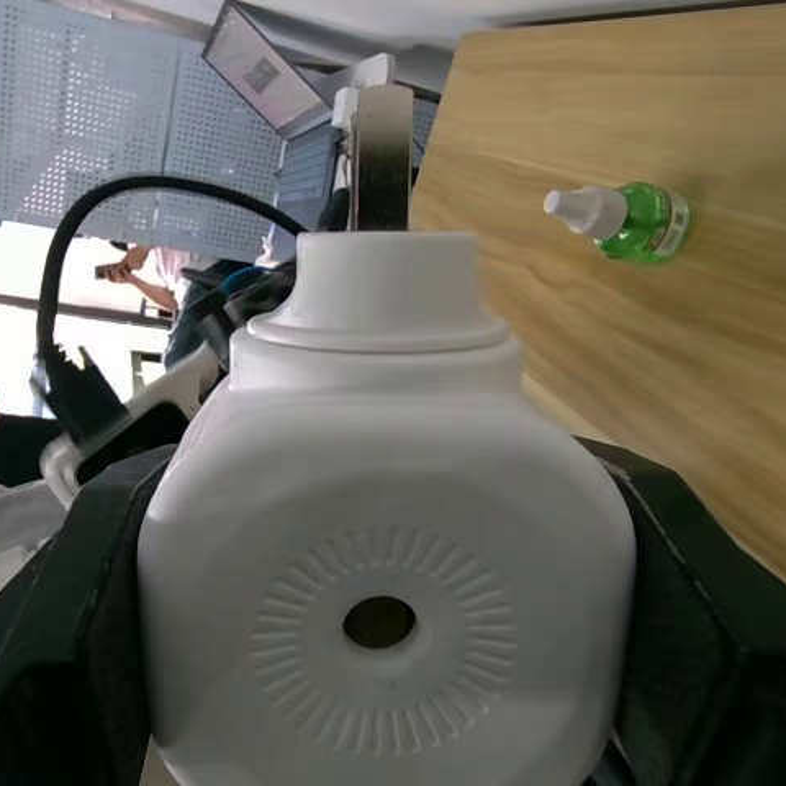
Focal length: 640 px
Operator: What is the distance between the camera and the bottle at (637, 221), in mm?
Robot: 349 mm
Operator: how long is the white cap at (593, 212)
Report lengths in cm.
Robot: 4.2 cm
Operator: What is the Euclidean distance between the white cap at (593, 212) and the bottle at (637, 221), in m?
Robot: 0.027 m
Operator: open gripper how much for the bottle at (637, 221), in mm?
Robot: 39 mm
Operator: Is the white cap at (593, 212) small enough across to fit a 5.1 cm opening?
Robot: yep
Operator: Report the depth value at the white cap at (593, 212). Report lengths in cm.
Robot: 34.6 cm
